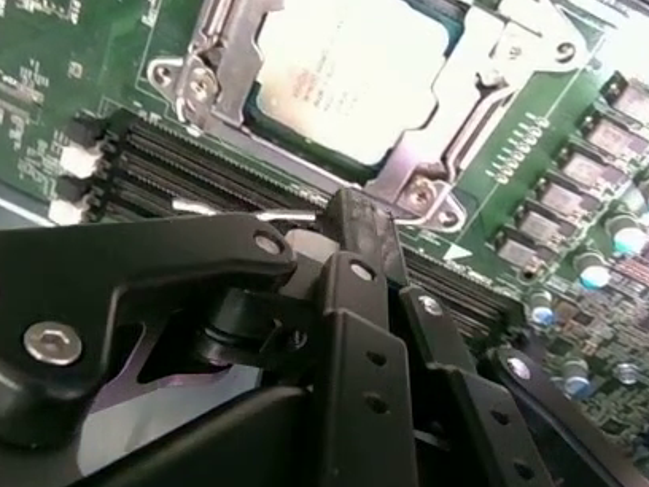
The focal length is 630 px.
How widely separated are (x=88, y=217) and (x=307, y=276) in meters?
0.107

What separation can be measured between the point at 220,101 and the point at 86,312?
4.40 inches

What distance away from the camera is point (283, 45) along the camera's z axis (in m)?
0.166

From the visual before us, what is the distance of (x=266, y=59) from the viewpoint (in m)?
0.169

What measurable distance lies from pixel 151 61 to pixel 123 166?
3.4cm

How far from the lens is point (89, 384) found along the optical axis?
6.9 centimetres

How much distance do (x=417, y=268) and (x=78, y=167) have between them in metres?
0.107

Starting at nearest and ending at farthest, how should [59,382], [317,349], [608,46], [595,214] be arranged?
[59,382], [317,349], [608,46], [595,214]

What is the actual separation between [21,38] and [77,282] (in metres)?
0.135

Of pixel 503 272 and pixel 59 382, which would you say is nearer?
pixel 59 382

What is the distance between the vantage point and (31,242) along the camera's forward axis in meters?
0.083

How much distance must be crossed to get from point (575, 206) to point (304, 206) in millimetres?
79

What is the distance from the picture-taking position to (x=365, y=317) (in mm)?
104

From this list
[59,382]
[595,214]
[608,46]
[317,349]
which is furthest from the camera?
[595,214]

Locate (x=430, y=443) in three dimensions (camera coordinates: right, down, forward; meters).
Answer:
(0.015, 0.029, 0.090)

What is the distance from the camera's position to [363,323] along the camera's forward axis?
9.7cm

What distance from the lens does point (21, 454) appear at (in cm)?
6.8

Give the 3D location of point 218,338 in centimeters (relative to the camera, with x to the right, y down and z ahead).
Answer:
(-1.8, 1.6, 10.6)

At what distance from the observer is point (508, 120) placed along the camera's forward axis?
0.175 meters

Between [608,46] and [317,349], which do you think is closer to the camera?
[317,349]

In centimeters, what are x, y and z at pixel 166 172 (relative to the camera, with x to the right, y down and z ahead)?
(-4.9, -2.2, 19.6)

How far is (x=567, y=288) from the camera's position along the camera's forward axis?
0.199 m
